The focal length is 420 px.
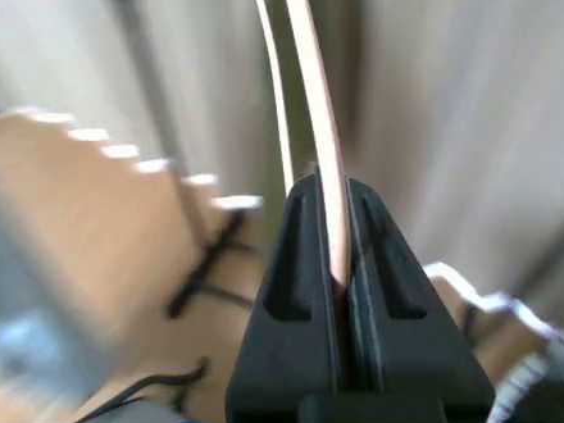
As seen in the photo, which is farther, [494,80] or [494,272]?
[494,272]

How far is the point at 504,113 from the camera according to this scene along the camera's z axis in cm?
73.7

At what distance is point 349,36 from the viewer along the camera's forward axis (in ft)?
2.398

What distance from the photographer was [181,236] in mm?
1242

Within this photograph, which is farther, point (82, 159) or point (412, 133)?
point (82, 159)

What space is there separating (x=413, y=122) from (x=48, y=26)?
0.877 m

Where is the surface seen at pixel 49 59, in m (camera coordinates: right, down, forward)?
(-0.612, -0.401, 1.114)

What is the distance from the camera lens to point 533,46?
0.622 meters

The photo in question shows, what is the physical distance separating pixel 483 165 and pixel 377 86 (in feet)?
0.941

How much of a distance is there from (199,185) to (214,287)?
354 millimetres

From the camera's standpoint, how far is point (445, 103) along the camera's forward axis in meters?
0.774

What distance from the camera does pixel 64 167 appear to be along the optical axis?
141.6 cm

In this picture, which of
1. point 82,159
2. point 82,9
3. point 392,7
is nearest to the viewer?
point 392,7

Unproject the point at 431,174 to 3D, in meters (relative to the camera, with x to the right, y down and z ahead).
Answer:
(0.345, -0.084, 0.947)

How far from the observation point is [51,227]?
4.233 ft

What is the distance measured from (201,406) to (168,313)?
0.834ft

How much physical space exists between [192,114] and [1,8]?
1.643ft

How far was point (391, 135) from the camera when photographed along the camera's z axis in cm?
89.1

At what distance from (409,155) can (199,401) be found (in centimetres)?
76.8

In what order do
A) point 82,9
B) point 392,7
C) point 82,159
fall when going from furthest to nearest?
point 82,159
point 82,9
point 392,7

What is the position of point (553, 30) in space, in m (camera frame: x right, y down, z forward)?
(0.401, -0.268, 0.590)

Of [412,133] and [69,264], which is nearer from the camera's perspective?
[412,133]

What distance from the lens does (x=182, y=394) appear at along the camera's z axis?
103.3 centimetres
